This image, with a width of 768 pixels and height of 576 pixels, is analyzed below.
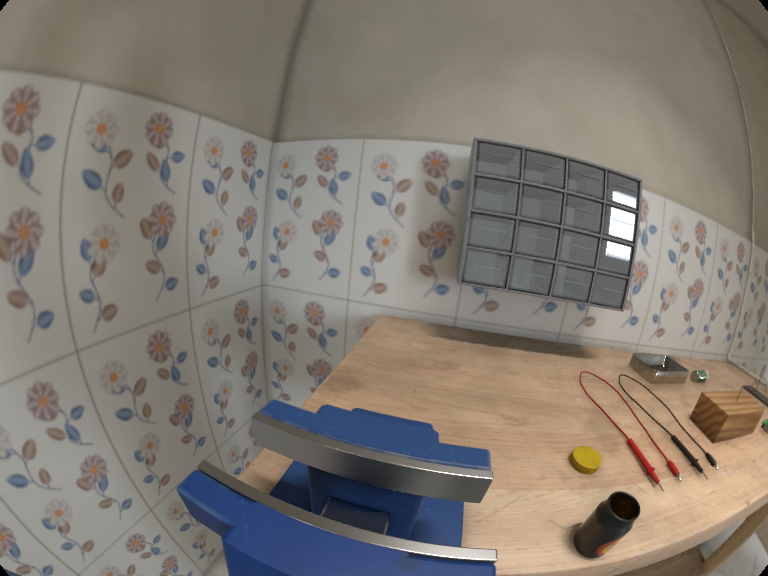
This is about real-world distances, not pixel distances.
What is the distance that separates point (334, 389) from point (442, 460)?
11.44 inches

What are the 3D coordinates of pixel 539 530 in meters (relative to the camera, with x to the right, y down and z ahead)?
(0.145, 0.226, 0.169)

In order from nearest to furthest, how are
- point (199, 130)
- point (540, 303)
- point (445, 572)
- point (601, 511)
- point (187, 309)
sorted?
point (445, 572) < point (601, 511) < point (199, 130) < point (187, 309) < point (540, 303)

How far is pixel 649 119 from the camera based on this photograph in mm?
474

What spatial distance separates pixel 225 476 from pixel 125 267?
506mm

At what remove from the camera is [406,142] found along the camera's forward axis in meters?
0.670

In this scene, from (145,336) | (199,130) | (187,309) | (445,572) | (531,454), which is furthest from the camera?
(187,309)

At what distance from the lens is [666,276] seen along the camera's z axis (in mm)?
549

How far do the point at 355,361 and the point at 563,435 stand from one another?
0.362 m

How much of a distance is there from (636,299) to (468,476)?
830 millimetres

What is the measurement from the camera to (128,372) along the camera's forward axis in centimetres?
38.9

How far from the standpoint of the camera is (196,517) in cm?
8.5

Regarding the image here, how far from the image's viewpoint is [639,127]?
493 mm

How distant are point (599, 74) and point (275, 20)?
3.202ft

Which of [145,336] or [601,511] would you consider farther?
[145,336]

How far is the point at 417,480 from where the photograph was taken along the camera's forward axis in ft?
0.419

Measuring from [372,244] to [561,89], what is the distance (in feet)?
2.305

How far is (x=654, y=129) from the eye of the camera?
1.562 ft

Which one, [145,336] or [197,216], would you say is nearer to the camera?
[145,336]

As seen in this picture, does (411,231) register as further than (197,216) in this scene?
Yes

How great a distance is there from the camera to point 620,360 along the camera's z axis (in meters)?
0.550

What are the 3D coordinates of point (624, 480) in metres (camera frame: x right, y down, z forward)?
(0.294, 0.235, 0.201)

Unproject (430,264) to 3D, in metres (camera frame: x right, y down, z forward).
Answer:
(0.119, -0.060, 0.720)
